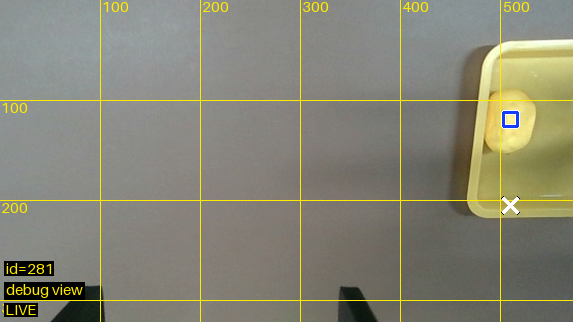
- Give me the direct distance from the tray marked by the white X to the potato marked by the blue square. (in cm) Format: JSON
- {"value_cm": 15.0}
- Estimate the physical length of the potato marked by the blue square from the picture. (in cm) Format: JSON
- {"value_cm": 9.2}
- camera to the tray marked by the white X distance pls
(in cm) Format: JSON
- {"value_cm": 62.3}
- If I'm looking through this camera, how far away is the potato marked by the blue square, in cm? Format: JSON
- {"value_cm": 55.8}
